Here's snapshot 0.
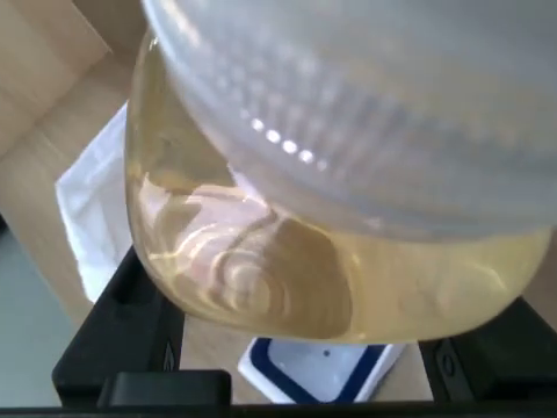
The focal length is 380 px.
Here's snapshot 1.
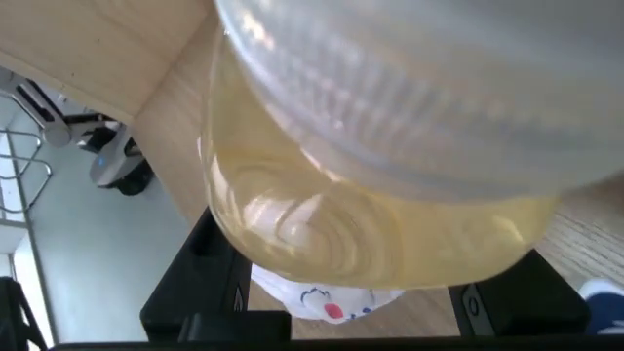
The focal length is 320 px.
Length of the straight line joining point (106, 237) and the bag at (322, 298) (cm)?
Around 156.9 cm.

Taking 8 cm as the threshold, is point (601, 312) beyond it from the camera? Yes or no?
Yes.

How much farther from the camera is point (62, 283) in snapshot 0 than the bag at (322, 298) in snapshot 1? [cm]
25.8 cm.

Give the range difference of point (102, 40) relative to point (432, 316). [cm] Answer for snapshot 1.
Around 23.3 cm.

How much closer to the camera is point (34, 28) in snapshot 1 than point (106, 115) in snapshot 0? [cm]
21.5 cm.

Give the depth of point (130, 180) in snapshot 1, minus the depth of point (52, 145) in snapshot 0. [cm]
78.4 cm.

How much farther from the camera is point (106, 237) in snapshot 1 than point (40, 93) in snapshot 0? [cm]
81.9 cm.

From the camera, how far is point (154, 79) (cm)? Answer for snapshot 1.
Around 55.1 cm.

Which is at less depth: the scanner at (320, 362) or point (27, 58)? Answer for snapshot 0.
The scanner at (320, 362).

